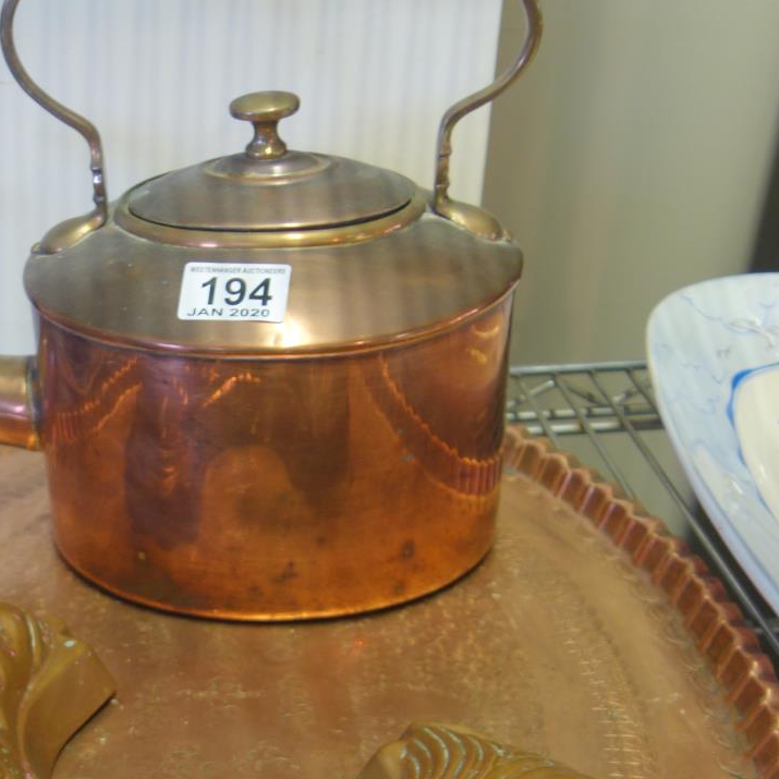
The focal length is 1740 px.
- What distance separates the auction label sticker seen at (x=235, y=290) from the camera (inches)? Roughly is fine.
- 26 in or so.
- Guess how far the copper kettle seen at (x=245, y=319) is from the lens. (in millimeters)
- About 650 mm from the camera.
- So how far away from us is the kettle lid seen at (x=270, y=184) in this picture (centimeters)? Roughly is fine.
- Close to 68 cm.
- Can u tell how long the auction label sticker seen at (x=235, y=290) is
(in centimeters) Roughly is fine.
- Approximately 4 cm.
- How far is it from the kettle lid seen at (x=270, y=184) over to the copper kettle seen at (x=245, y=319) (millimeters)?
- That's roughly 66 mm.
